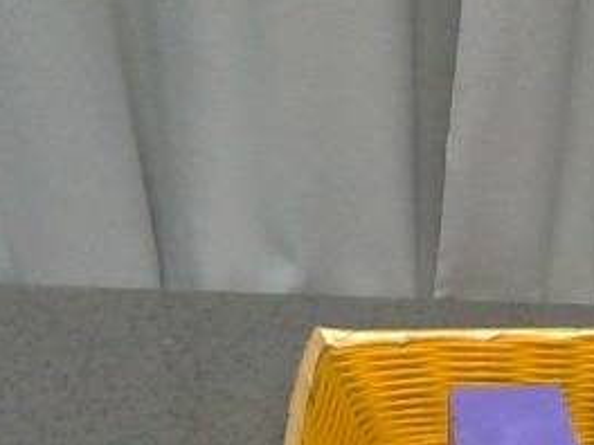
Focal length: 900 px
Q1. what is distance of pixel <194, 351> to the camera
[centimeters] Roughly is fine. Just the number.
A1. 60

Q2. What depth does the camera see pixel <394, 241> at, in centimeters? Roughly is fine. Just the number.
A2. 63

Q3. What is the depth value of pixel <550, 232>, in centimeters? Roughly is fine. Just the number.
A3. 62

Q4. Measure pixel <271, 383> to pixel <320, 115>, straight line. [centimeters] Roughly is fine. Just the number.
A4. 17

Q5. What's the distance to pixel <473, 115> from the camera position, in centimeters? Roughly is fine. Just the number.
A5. 56

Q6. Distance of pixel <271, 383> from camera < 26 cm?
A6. No

